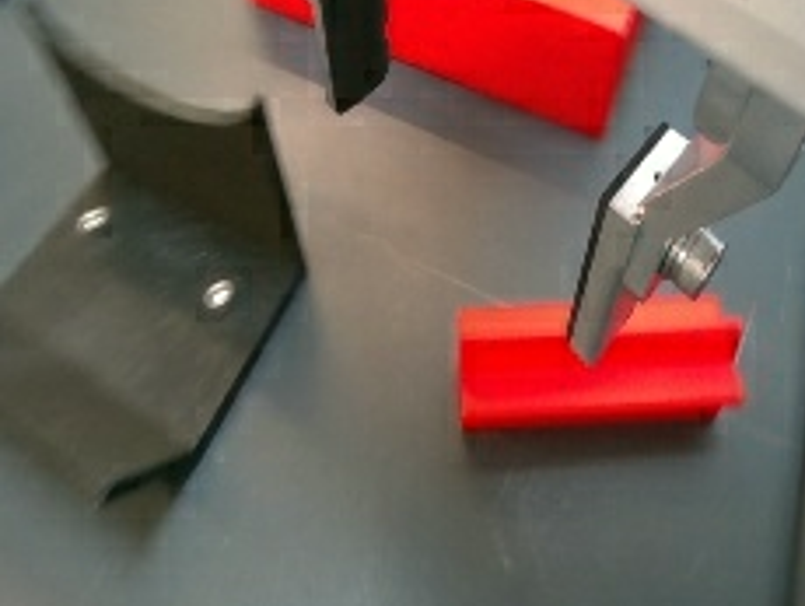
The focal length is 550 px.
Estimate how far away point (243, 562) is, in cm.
19.4
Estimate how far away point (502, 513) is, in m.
0.199
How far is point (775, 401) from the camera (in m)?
0.216
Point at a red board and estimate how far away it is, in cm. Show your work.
Pixel: (673, 362)
Edges: (461, 370), (734, 355)
Span in the image = √((734 - 461)² + (370 - 355)²) = 273 px
Actual span ≈ 10.0 cm
Distance from the camera = focal length × actual span / span in the image = 550 × 10.0 / 273 = 20.1 cm
